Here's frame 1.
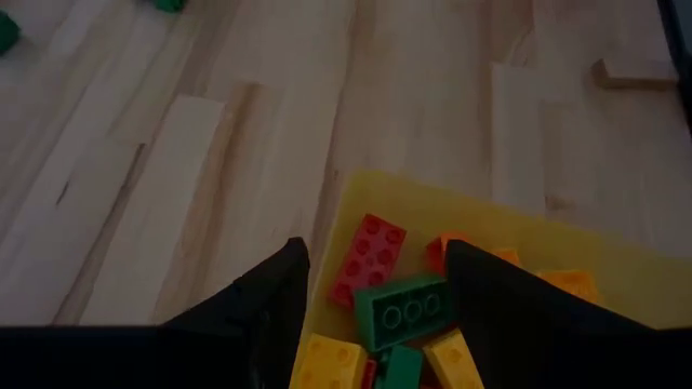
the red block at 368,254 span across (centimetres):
3
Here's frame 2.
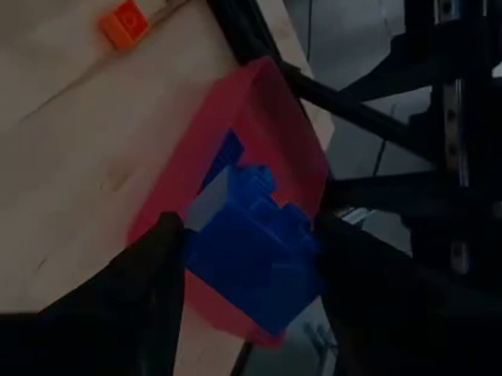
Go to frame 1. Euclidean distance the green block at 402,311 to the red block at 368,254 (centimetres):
4
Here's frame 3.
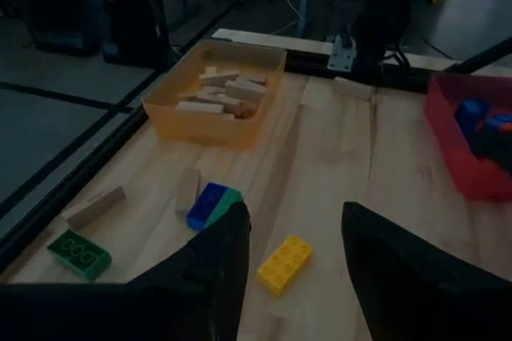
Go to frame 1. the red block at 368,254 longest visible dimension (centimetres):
6
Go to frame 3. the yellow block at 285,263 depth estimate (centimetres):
35
